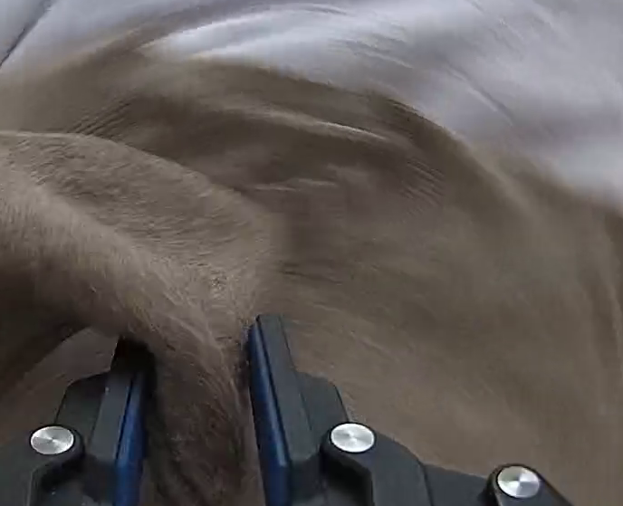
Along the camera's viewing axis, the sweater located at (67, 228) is 11.2 cm out.
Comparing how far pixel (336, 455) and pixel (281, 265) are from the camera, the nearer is pixel (336, 455).
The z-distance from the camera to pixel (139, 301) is 10.6 cm.
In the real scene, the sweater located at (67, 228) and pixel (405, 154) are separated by 15.3 cm, point to point.
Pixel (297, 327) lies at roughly 17.3 cm from the camera.
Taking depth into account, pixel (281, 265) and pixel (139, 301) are 8.5 cm apart.
